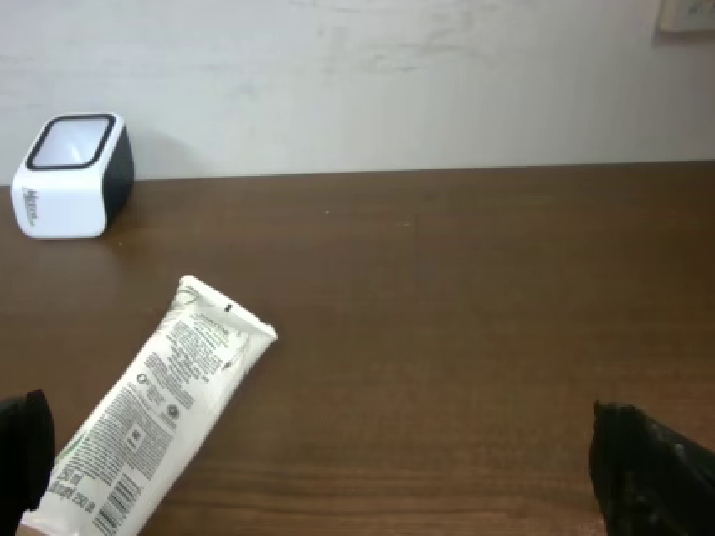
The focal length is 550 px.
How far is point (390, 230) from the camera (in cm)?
50.9
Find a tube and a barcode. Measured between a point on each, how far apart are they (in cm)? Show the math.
Tube: at (133, 446), depth: about 25.8 cm
Barcode: at (114, 511), depth: about 23.6 cm
Offset across the image: about 2.0 cm
Depth offset = 25.8 - 23.6 = 2.2 cm
Total distance = sqrt(offset across the image^2 + depth offset^2) = sqrt(2.0^2 + 2.2^2) = 3.0 cm
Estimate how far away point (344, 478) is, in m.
0.28
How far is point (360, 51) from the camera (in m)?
0.57
